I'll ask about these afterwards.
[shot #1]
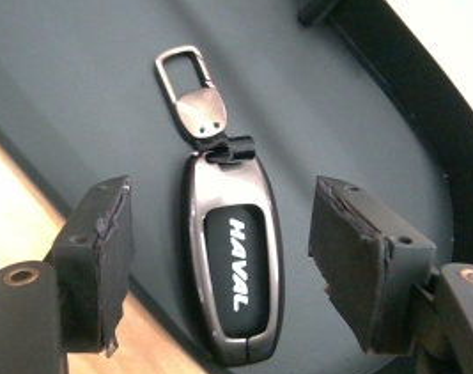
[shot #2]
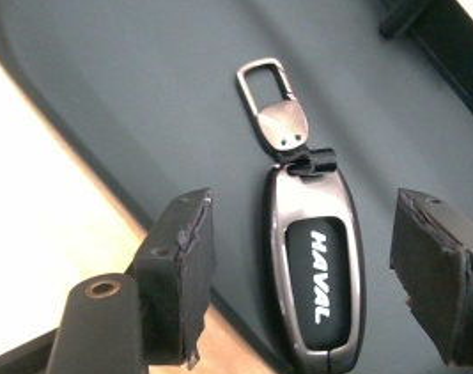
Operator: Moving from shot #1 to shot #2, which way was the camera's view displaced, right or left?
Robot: left
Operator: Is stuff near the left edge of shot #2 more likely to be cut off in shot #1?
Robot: yes
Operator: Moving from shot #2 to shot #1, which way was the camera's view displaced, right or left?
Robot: right
